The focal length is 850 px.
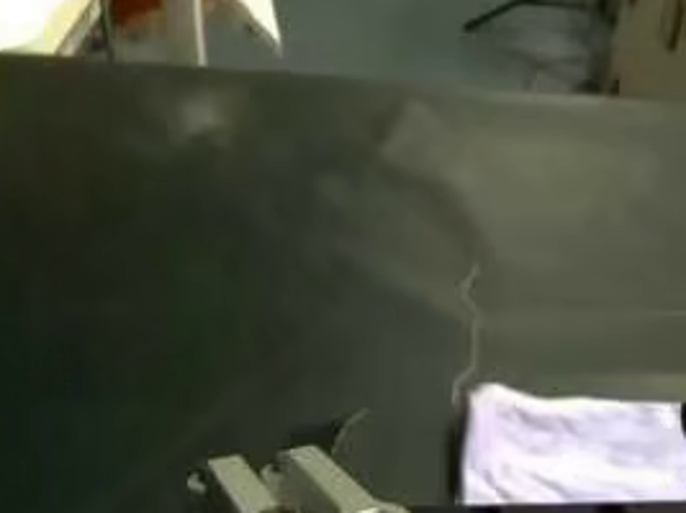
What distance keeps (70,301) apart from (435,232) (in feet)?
0.467

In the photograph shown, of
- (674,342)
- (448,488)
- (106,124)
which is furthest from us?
(106,124)

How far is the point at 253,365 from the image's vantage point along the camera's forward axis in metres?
0.305

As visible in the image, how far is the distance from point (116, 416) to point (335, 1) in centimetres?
223.4

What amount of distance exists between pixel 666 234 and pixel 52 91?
301 millimetres

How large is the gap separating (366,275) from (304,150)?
0.090m

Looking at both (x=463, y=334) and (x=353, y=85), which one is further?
(x=353, y=85)

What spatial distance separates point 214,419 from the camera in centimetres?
28.8

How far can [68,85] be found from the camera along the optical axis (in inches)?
17.36

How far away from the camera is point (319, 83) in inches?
17.64

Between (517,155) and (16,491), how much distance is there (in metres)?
0.252

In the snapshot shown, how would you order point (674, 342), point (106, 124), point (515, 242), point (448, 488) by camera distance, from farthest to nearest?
point (106, 124), point (515, 242), point (674, 342), point (448, 488)

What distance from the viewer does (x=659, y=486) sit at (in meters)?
0.263

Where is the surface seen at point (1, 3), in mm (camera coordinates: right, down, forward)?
(-188, -143, 509)

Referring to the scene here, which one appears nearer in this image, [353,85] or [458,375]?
[458,375]

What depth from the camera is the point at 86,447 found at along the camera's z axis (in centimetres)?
28.1

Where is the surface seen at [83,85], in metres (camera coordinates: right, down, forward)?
(-0.124, -0.084, 0.441)

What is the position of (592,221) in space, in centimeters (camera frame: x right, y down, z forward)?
(11.2, -1.5, 36.7)

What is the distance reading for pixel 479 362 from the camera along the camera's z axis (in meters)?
0.304

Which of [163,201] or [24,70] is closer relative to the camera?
[163,201]

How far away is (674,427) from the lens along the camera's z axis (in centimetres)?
28.0

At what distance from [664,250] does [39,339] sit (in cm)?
24.7

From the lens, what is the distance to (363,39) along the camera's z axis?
2.219 metres
